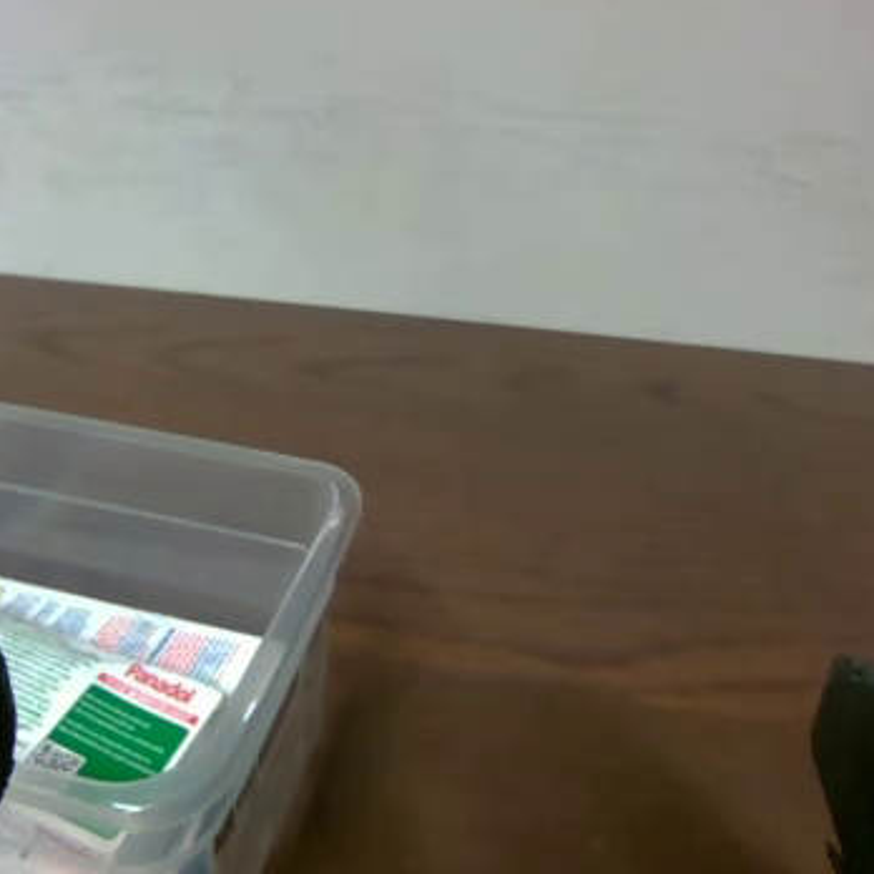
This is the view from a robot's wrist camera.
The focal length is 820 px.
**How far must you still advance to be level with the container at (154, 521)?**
~175 mm

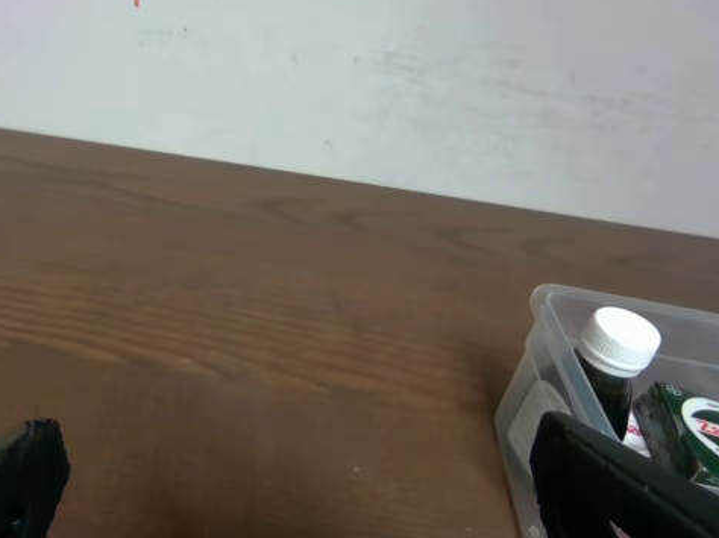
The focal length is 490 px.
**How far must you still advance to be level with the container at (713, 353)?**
~169 mm

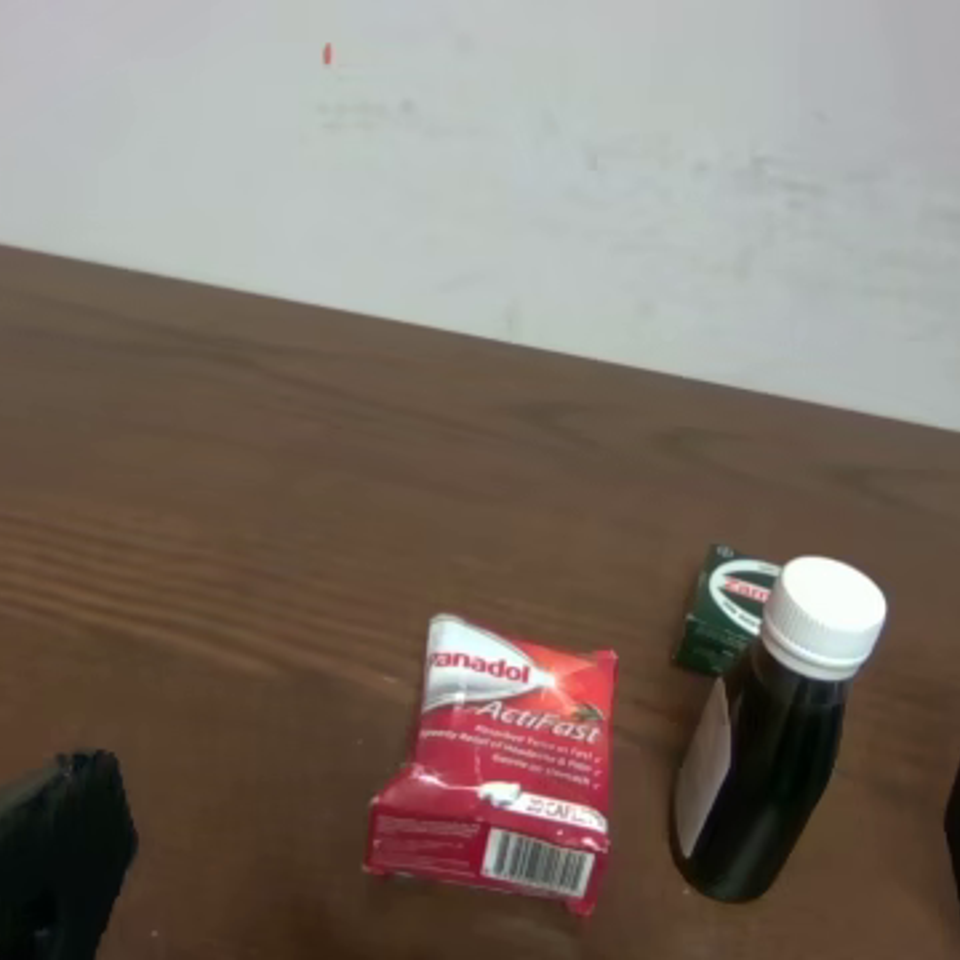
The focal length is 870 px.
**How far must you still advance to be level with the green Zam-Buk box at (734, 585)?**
~245 mm

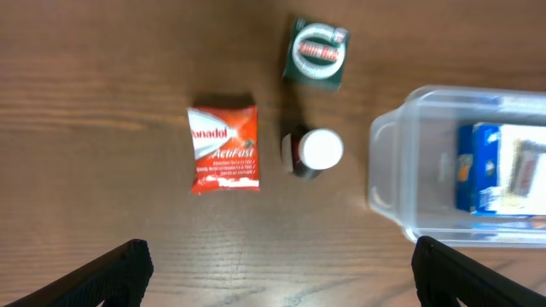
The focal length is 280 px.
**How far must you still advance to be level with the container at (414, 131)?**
~140 mm

